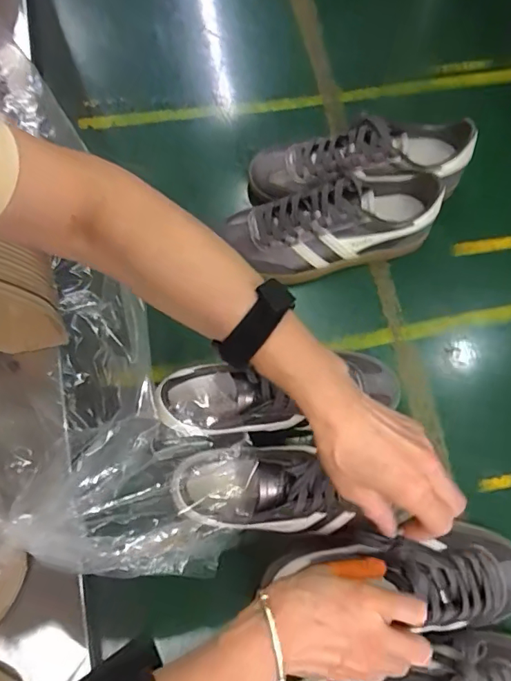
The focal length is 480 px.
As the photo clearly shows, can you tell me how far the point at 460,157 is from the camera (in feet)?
1.790

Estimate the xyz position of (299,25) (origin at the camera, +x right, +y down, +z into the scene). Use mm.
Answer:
(62, -443, 680)

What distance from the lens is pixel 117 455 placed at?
438mm

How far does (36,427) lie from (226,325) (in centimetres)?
28.0

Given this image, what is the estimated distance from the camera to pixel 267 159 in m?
0.598

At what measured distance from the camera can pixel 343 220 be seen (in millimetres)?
529

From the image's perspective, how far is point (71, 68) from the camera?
681 mm

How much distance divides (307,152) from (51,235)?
0.390 metres

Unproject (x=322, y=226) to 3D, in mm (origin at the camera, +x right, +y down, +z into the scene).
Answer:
(73, -126, 531)

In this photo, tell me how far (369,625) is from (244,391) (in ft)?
0.712

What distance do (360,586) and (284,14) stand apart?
722 mm

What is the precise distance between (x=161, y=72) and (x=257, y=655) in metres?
0.716

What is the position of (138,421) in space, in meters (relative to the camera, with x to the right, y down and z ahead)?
(-0.108, 0.075, 0.445)

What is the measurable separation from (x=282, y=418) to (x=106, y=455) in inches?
6.57

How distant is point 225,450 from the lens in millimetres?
406

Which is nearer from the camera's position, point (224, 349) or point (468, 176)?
point (224, 349)

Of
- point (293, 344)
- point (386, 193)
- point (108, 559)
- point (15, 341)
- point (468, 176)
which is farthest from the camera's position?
point (468, 176)

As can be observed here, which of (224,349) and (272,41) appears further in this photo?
(272,41)

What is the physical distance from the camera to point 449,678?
395 millimetres

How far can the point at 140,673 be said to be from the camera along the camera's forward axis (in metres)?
0.302

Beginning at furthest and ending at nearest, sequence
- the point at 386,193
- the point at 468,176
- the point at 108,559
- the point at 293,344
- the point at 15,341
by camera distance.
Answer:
the point at 468,176
the point at 386,193
the point at 15,341
the point at 108,559
the point at 293,344

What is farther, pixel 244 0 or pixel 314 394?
pixel 244 0

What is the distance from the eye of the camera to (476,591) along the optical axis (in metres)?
0.426
